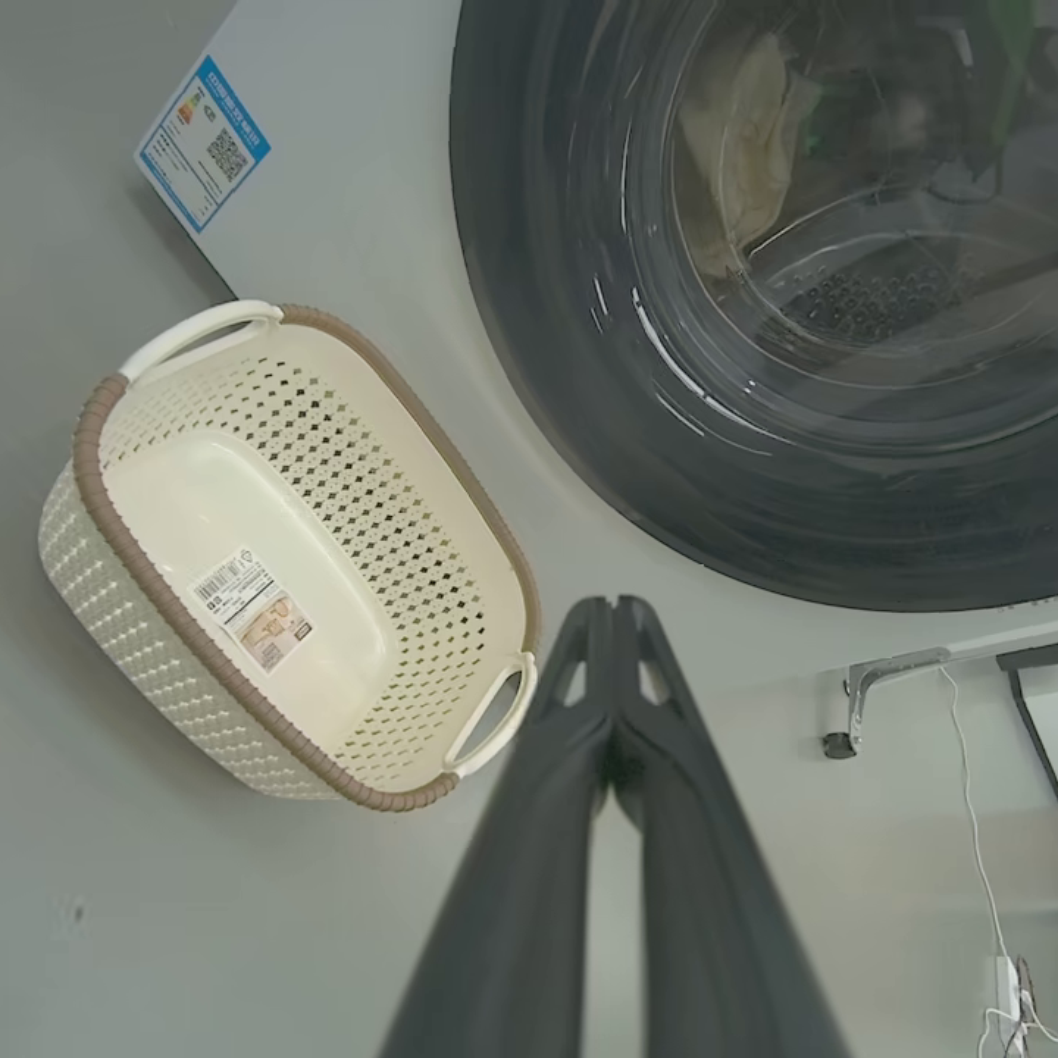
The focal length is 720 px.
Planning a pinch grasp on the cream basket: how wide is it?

I'd say 28.9 centimeters.

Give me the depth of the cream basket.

Roughly 35.7 centimeters from the viewpoint.

